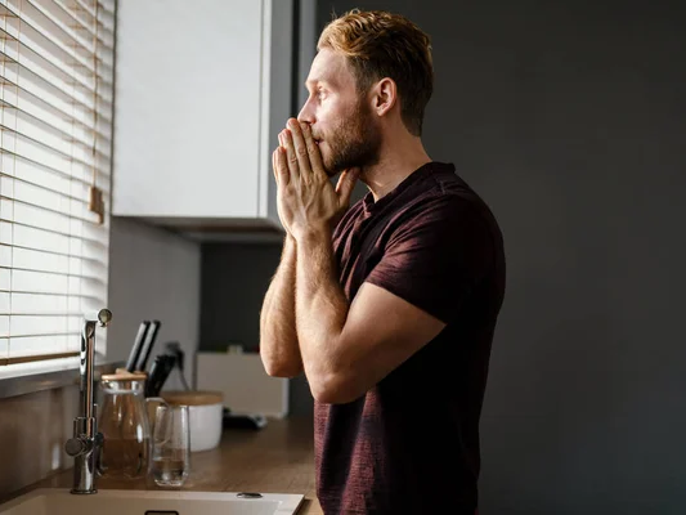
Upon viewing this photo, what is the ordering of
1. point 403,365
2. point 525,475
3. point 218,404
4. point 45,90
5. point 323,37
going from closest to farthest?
point 403,365 → point 323,37 → point 45,90 → point 218,404 → point 525,475

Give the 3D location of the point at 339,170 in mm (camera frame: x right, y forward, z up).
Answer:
(-6, 1464, 142)

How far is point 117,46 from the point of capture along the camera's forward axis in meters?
2.19

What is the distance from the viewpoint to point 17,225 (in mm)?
1888

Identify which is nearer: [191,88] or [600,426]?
[191,88]

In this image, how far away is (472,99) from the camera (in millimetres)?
3474

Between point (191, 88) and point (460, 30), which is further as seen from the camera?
point (460, 30)

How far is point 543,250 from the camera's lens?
3.43 meters

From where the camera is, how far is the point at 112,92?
218 centimetres

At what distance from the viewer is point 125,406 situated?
1.88 metres

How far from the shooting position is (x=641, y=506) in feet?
11.0

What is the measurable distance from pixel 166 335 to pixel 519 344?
4.59 feet

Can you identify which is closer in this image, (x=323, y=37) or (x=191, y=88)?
(x=323, y=37)

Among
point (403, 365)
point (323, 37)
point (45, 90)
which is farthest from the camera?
point (45, 90)

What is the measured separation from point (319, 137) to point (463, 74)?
2.13 m

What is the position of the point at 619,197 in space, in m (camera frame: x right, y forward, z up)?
(1.07, 3.44, 0.23)

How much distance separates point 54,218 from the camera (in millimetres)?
2011

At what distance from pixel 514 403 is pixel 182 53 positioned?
1935 millimetres

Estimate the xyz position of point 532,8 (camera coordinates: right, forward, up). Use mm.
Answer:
(739, 3475, 972)

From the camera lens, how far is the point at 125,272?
2301mm

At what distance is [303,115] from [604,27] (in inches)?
91.8

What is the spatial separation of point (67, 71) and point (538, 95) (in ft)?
6.56

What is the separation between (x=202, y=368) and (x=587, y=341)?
4.81ft
